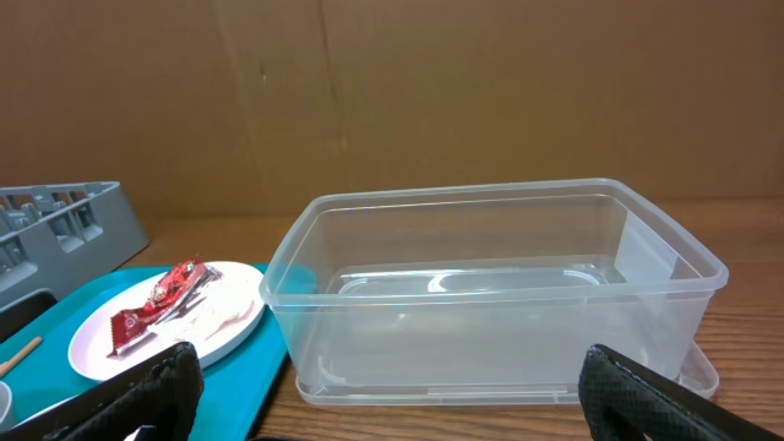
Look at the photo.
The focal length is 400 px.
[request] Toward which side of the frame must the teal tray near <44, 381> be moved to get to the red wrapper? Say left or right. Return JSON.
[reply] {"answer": "right"}
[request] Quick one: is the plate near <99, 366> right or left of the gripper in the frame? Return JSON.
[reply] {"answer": "left"}
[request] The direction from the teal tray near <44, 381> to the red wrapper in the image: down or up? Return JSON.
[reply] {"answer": "up"}
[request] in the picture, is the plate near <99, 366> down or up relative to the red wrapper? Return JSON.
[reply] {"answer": "down"}
